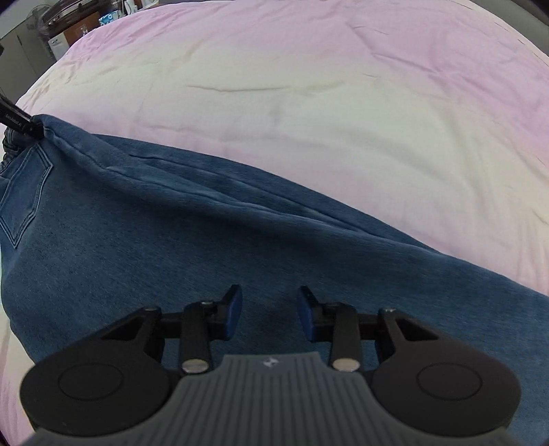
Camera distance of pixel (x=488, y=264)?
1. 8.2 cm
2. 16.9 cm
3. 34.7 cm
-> 2
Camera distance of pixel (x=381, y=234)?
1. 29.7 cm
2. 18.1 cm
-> 2
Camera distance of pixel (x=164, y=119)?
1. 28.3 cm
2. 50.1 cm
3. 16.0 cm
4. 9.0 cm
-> 1
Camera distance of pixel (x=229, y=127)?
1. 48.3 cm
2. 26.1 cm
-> 2
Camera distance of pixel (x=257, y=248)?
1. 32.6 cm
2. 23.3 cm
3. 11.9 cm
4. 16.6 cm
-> 4
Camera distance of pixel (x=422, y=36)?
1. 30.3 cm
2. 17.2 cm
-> 1
